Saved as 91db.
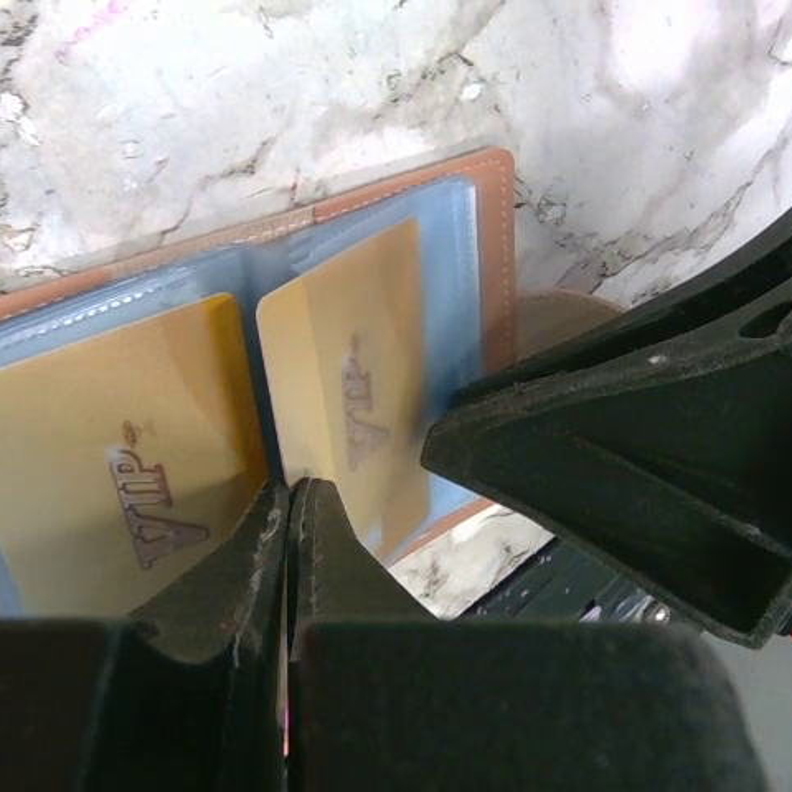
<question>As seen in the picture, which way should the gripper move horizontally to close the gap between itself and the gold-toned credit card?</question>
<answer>left</answer>
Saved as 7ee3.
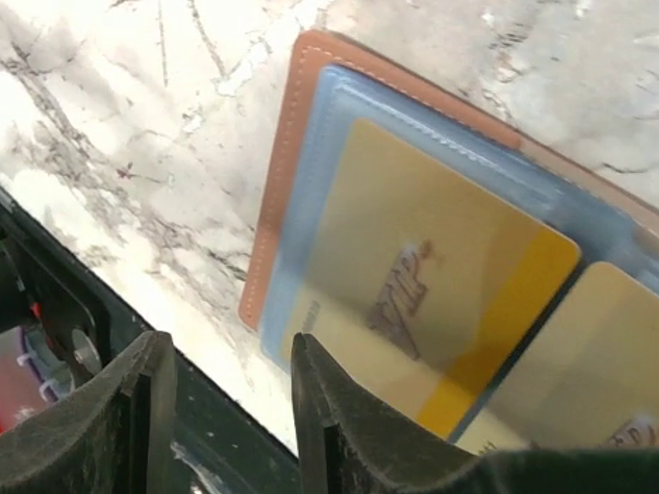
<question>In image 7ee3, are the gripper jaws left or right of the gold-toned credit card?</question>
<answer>left</answer>
